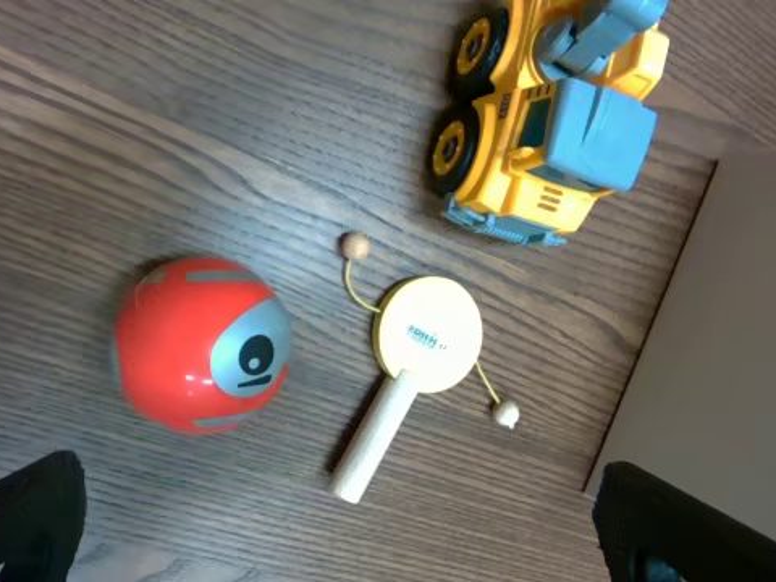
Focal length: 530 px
Scanning the image from right to left, is the red ball passed before the yellow toy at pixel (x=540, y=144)?
no
To help someone find the red ball, should I tell them to look left of the yellow toy in the image?
yes
